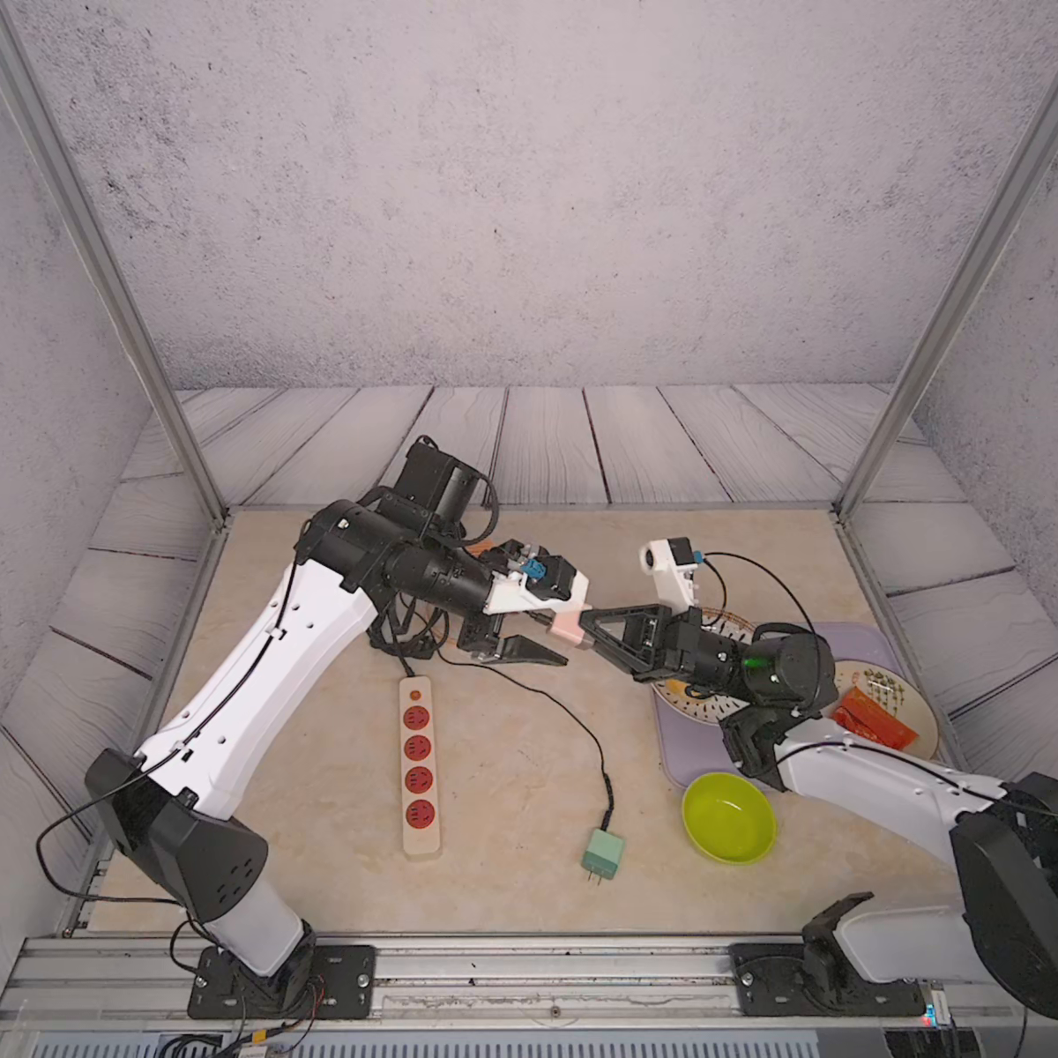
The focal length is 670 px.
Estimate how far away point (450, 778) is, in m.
0.905
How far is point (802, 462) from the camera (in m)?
1.198
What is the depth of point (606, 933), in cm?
79.6
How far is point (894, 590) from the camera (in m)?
1.140
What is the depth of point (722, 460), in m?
1.194
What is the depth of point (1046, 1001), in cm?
42.4
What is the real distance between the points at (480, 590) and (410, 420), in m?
0.609
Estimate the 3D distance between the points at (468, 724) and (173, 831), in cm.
58.1
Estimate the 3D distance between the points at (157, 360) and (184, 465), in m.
0.196
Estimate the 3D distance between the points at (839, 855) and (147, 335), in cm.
120.0
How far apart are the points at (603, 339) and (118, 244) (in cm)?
69.2
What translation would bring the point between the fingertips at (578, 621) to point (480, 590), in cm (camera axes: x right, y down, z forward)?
-9.3, -3.2, -5.2
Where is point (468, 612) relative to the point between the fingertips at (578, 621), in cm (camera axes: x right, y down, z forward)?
-10.4, -1.2, -4.6
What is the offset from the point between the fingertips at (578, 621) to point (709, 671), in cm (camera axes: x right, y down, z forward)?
12.6, 4.8, 0.0
